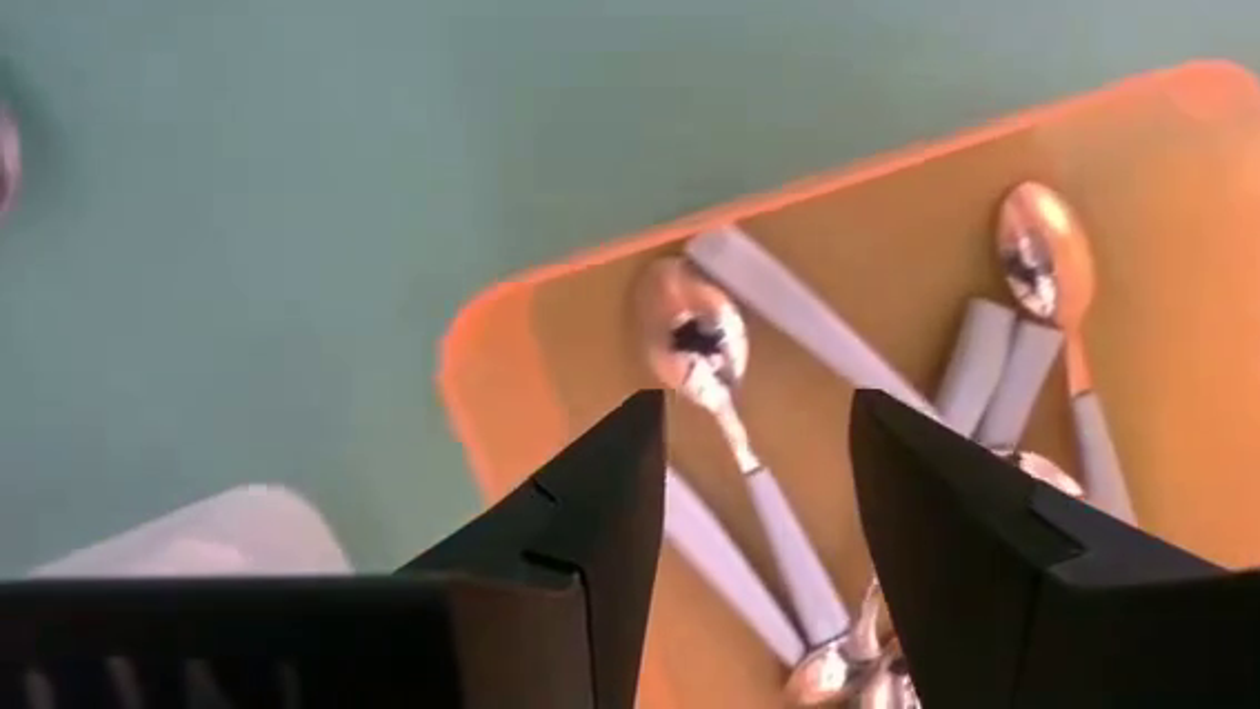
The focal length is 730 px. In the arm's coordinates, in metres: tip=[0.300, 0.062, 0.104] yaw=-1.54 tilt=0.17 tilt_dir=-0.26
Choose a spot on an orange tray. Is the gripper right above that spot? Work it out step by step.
Orange tray: at (536, 310)
Going straight down, the gripper lands at: (725, 302)
Gap right in the image: about -0.055 m
Gap up in the image: about -0.002 m
Image right, in the arm's axes = (cos(yaw), sin(yaw)) = (cos(-1.54), sin(-1.54)) = (0.031, -1.000)
Image up, in the arm's axes = (-sin(yaw), cos(yaw)) = (1.000, 0.031)
Move = gap right * image right + gap up * image up = -0.055 * (0.031, -1.000) + (-0.002) * (1.000, 0.031) = (-0.004, 0.055) m
Goal = tip + move = (0.300, 0.062) + (-0.004, 0.055) = (0.296, 0.117) m
Length of the move = sqrt((-0.004)^2 + 0.055^2) = 0.055 m
Lined up (within 0.02 m)? 0.055 >= 0.02, so no
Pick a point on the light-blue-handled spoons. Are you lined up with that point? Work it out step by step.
Light-blue-handled spoons: at (785, 532)
Going straight down, the gripper lands at: (725, 302)
Gap right in the image: about 0.020 m
Gap up in the image: about -0.075 m
Image right, in the arm's axes = (cos(yaw), sin(yaw)) = (cos(-1.54), sin(-1.54)) = (0.031, -1.000)
Image up, in the arm's axes = (-sin(yaw), cos(yaw)) = (1.000, 0.031)
Move = gap right * image right + gap up * image up = 0.020 * (0.031, -1.000) + (-0.075) * (1.000, 0.031) = (-0.074, -0.022) m
Goal = tip + move = (0.300, 0.062) + (-0.074, -0.022) = (0.226, 0.040) m
Length of the move = sqrt((-0.074)^2 + (-0.022)^2) = 0.077 m
Lined up (within 0.02 m)? 0.077 >= 0.02, so no
